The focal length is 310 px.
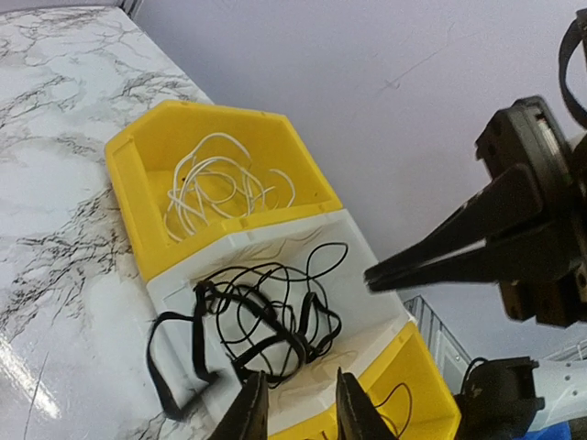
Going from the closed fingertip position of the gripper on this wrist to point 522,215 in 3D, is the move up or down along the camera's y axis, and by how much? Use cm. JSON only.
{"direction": "up", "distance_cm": 5.7}

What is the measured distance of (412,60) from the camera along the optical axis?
0.323 meters

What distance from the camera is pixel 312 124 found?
40.9 centimetres

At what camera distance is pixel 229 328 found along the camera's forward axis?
23.0 centimetres

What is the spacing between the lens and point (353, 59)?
34.9cm

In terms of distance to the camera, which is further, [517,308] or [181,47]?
[181,47]

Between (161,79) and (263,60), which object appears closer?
(161,79)

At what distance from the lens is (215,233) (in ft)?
0.601

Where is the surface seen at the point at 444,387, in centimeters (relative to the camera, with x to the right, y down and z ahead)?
(13.5, 15.0, 24.1)

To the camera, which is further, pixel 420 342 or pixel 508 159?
pixel 420 342

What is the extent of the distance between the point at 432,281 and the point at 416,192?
1.017ft

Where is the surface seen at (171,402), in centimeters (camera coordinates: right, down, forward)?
(-8.5, 11.8, 17.3)

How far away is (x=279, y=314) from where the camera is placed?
267 millimetres

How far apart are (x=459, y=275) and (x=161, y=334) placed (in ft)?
0.627

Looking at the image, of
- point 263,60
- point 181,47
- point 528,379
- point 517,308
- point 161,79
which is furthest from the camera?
point 181,47

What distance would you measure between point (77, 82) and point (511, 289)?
0.411 m

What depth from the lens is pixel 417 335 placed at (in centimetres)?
25.2

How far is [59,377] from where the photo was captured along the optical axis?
0.437ft

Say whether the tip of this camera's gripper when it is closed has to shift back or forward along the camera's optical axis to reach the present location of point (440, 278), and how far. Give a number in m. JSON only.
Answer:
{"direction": "forward", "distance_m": 0.018}

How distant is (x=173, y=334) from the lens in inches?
6.81

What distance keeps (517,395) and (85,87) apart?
53.3 centimetres

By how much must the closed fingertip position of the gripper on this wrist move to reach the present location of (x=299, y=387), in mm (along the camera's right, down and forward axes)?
(-1, 58, 102)

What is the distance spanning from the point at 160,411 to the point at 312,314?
6.66 inches

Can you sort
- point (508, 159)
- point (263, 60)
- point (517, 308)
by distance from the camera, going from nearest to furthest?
point (508, 159)
point (517, 308)
point (263, 60)

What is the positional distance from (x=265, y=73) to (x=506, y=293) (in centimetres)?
39.6

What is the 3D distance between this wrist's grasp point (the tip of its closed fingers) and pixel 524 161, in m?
0.117

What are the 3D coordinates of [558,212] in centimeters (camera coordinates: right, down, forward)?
(9.8, -0.5, 8.9)
